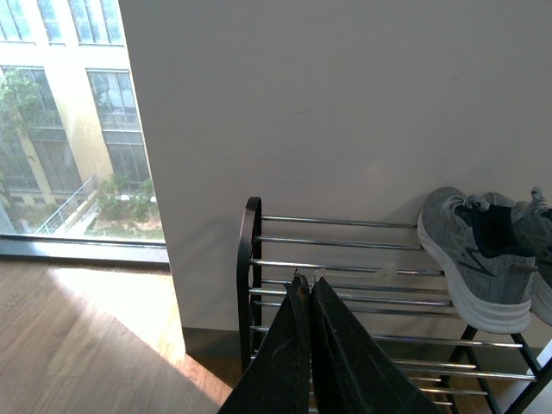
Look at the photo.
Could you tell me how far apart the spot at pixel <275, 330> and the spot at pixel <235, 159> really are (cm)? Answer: Around 50.4cm.
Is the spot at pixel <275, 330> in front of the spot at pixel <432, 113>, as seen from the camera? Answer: Yes.
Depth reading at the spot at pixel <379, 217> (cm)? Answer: Around 58.5cm.
